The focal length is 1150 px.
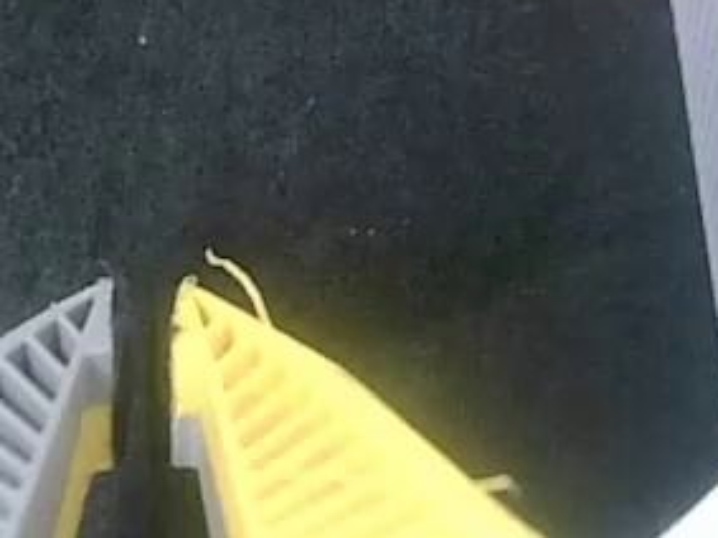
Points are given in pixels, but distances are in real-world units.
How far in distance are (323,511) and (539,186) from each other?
2.16 inches

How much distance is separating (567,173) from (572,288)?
0.51 inches

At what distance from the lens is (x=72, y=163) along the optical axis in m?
0.133

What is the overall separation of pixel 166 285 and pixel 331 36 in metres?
0.035

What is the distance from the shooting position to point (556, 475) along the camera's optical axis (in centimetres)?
13.8

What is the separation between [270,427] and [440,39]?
5.3 centimetres

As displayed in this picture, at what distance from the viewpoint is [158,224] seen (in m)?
0.134

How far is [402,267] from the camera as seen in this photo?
0.444 feet

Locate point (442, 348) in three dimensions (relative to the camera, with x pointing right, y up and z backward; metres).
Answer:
(0.009, -0.009, -0.136)

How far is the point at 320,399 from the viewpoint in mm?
107

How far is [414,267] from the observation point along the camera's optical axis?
0.444ft

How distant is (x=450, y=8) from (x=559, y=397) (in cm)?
4.6

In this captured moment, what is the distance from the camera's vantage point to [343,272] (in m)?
0.135

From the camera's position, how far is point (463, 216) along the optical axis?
0.444 ft

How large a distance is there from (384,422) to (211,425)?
0.016 meters

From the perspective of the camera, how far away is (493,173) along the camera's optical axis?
0.443 feet

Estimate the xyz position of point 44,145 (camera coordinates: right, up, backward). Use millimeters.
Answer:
(-37, 14, -132)

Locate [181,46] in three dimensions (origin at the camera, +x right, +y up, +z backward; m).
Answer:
(-0.021, 0.026, -0.132)
